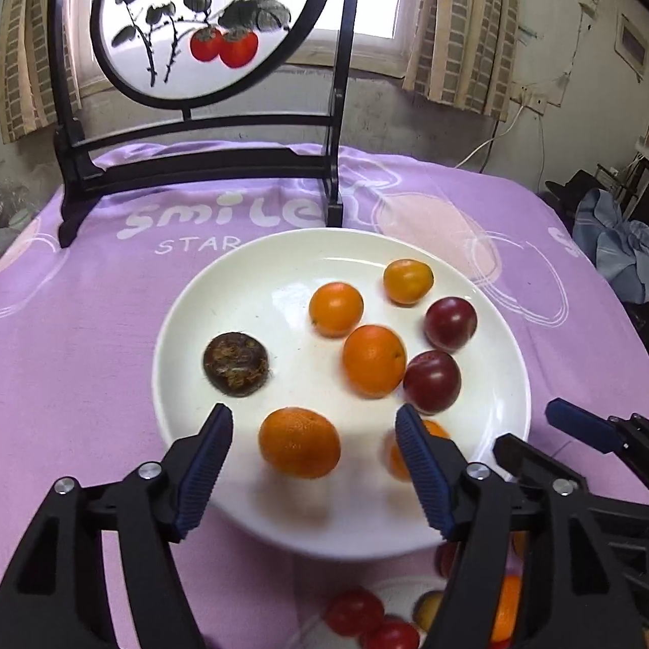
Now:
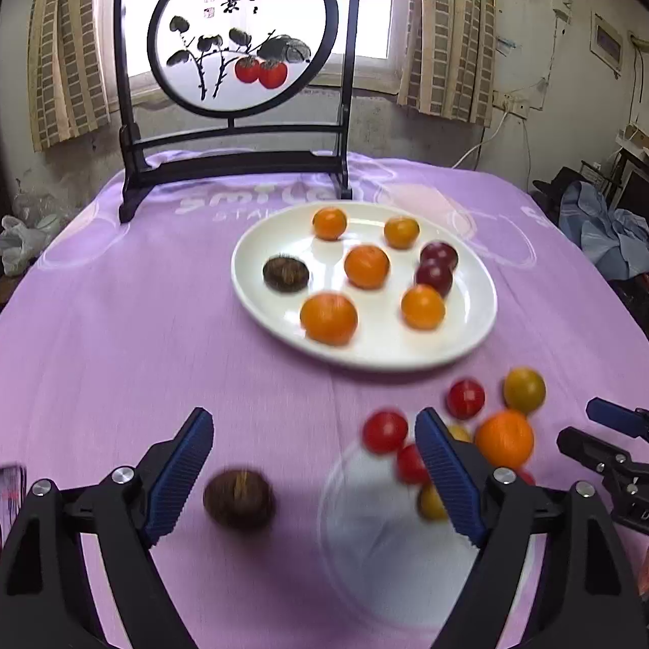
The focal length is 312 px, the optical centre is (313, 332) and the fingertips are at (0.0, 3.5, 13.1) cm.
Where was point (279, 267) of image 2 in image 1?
[222, 363]
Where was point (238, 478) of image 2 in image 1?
out of view
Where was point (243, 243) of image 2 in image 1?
[184, 299]
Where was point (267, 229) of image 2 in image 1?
[218, 276]
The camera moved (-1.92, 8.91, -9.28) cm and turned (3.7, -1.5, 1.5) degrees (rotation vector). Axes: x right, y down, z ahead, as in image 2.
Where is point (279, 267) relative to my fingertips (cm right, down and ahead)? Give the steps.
In image 1: (222, 363)
Lens distortion: small
Without the rotation = (222, 363) rotated by (-3.7, 1.5, -1.5) degrees = (231, 385)
Disparity in y = 385 - 267 = 118 px
Pixels from centre = 385 - 332 = 53 px
Depth = (focal length * move down - pixels from centre * move ahead) / disparity = (312 * 8.91 - 53 * (-9.28)) / 118 = (2779.92 - (-491.84)) / 118 = 3271.76 / 118 = 27.7 cm
Right of the camera ~ -3.1 cm
Down from the camera ~ -5.9 cm
From the fingertips = (right, down, depth) - fingertips = (-3.1, -5.9, 27.7) - (0.0, 3.5, 13.1) = (-3.1, -9.4, 14.6) cm
Between the fingers? no
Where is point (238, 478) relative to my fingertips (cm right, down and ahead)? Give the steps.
In image 1: out of view, so can't triangulate
Depth ~ 16.3 cm
Right of the camera ~ -4.3 cm
Down from the camera ~ 8.5 cm
From the fingertips = (right, down, depth) - fingertips = (-4.3, 8.5, 16.3) - (0.0, 3.5, 13.1) = (-4.3, 5.0, 3.2) cm
Between the fingers? no
